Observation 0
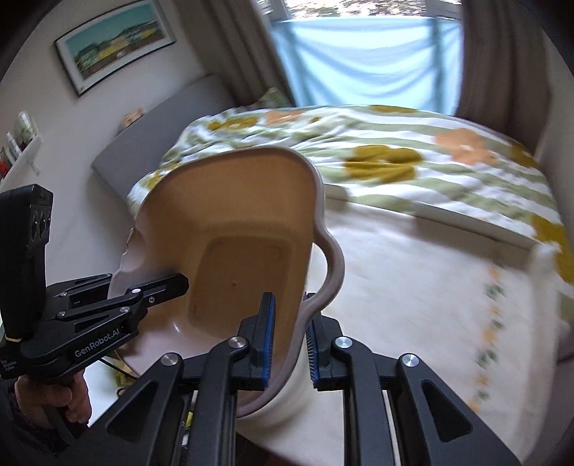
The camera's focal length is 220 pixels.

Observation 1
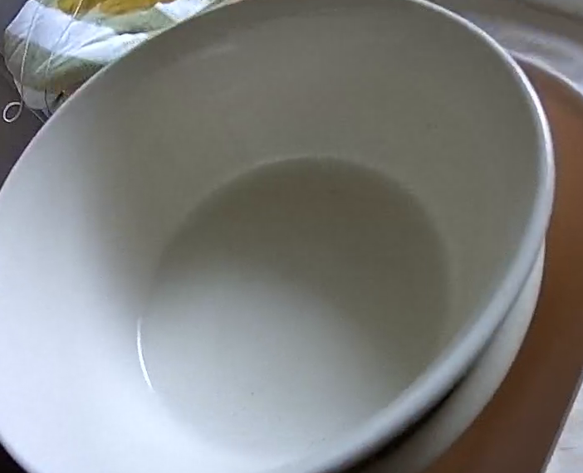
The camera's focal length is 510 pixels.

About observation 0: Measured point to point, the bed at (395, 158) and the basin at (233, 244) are 713 millimeters apart.
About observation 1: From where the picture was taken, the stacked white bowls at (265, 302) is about 124 millimeters away.
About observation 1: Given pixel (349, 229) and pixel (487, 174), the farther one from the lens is pixel (349, 229).
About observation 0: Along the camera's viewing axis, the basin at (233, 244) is 170 millimeters out.
